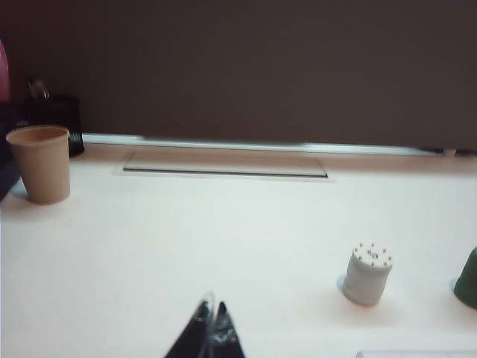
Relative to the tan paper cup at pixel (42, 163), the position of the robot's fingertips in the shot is lower.
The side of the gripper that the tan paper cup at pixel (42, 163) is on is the left.
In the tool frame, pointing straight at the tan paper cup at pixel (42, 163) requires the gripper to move down.
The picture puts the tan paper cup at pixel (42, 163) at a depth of 45.2 centimetres.
